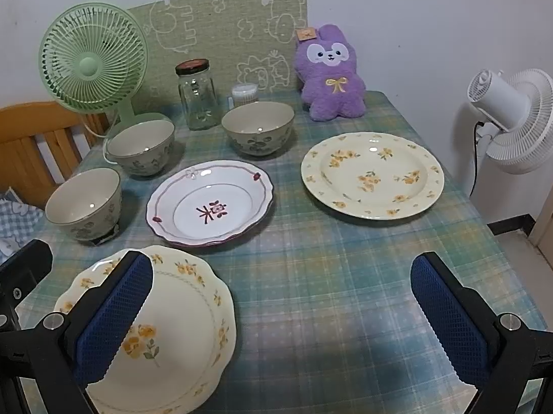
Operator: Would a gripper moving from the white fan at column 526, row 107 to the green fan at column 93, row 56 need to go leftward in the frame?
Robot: yes
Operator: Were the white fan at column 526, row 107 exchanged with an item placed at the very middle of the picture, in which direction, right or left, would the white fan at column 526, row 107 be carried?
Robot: left
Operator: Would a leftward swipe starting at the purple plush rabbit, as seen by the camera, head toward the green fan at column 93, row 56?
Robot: yes
